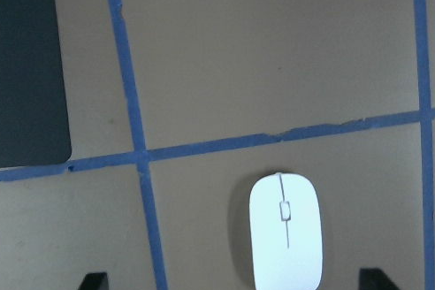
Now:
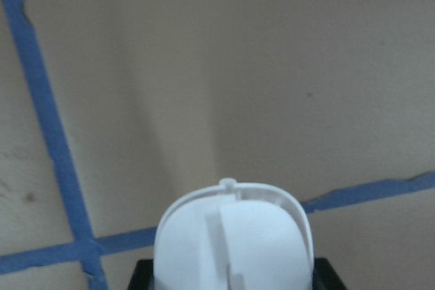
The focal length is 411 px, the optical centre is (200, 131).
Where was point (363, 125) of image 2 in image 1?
[311, 88]
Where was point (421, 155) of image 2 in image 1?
[347, 109]
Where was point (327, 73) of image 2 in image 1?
[290, 56]
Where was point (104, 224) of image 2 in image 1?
[153, 141]
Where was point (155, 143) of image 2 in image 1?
[186, 92]
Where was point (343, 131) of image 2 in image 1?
[299, 91]
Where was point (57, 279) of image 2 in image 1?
[121, 175]
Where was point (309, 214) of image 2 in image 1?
[278, 143]
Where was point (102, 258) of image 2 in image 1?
[149, 163]
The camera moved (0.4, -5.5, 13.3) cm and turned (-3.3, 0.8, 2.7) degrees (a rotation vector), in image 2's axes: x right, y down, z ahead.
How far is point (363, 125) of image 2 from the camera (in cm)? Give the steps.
In image 1: (311, 88)
Lens distortion: small
Without the rotation = (311, 88) rotated by (3.3, -0.8, -2.7) degrees = (303, 59)
Shift in y = 59 − 125 = -66 px
Pixels from centre = 59 − 131 = -72 px
Depth = (focal length × move down − pixels from centre × move ahead) / shift = (411 × (-5.5) − (-72) × 13.3) / (-66) = (-2260.5 − (-957.6)) / (-66) = -1302.9 / (-66) = 19.7 cm
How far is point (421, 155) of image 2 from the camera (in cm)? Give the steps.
In image 1: (347, 109)
Lens distortion: small
Without the rotation = (347, 109) rotated by (3.3, -0.8, -2.7) degrees = (340, 79)
Shift in x = 340 − 421 = -81 px
Pixels from centre = 340 − 200 = 140 px
Depth = (focal length × move right − pixels from centre × move ahead) / shift = (411 × 0.4 − 140 × 13.3) / (-81) = (164.4 − 1862) / (-81) = -1697.6 / (-81) = 21.0 cm
